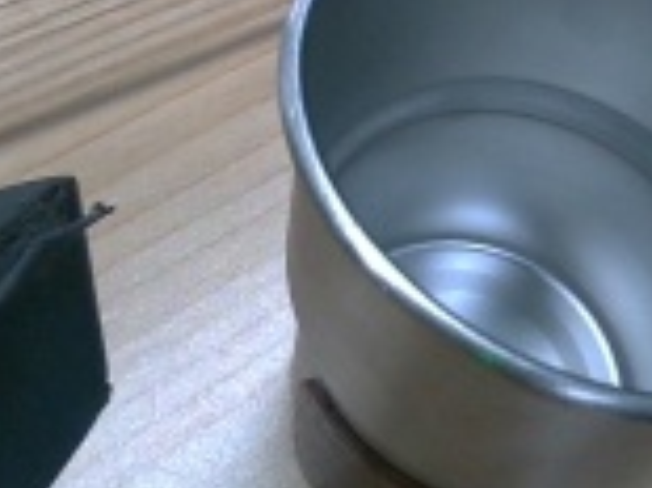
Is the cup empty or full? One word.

Empty

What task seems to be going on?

Possibly reaching for a metal cup

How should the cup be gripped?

Grip it firmly by the wall or rim, since the smooth metal may slip.

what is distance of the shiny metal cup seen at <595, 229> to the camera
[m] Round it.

0.16

